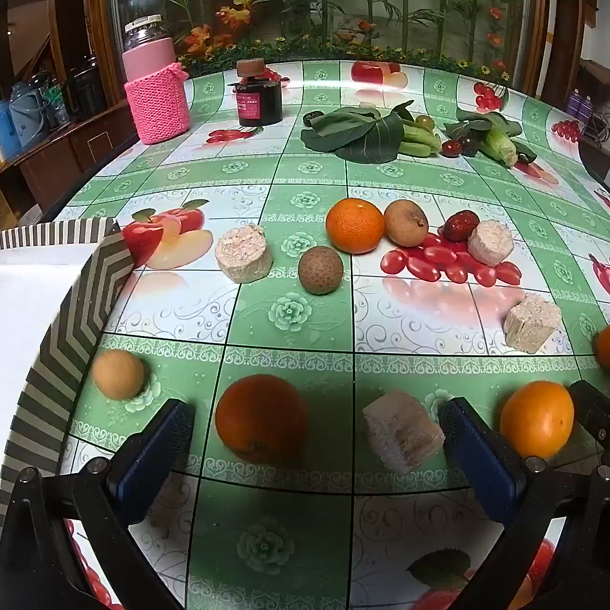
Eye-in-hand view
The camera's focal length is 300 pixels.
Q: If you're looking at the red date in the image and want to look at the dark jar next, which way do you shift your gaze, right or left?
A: left
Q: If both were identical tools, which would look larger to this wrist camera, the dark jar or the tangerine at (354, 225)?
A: the tangerine
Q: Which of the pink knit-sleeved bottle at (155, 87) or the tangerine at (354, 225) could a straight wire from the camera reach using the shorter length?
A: the tangerine
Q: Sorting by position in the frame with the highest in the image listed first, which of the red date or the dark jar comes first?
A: the dark jar
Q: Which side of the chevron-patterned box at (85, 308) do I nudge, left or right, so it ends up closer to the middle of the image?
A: left
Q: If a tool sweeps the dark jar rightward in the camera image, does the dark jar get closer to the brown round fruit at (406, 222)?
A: yes
